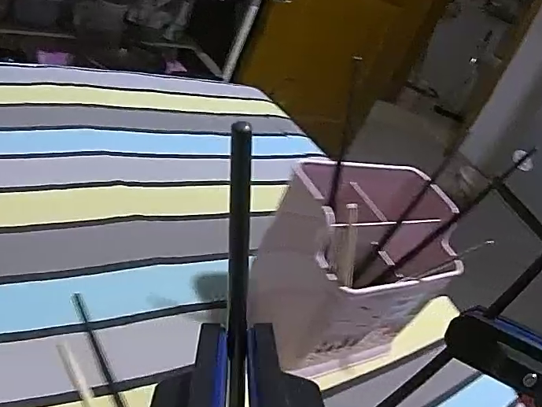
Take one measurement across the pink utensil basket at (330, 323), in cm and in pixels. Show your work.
Physical size ~ 16.9 cm
Edge pixels: (348, 365), (365, 164)
Size in the image = sqrt((365 - 348)**2 + (365 - 164)**2) = 202 px
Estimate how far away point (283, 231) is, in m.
0.34
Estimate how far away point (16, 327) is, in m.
0.31
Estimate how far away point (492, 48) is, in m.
3.57
